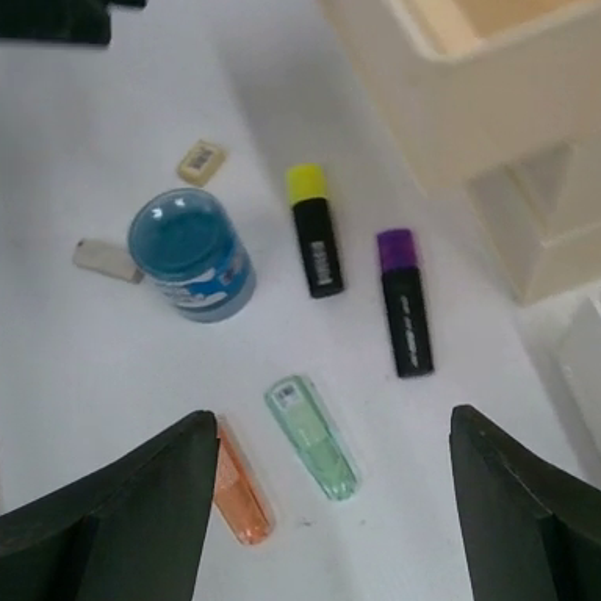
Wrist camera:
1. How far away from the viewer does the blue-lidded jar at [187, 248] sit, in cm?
Estimated at 37.5 cm.
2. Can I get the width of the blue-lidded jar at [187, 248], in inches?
About 2.3 in across.
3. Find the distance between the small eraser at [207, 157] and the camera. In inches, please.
Roughly 18.6 in.
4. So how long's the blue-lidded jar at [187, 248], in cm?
My estimate is 8.9 cm.
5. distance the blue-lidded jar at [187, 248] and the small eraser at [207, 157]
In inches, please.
Around 5.1 in.
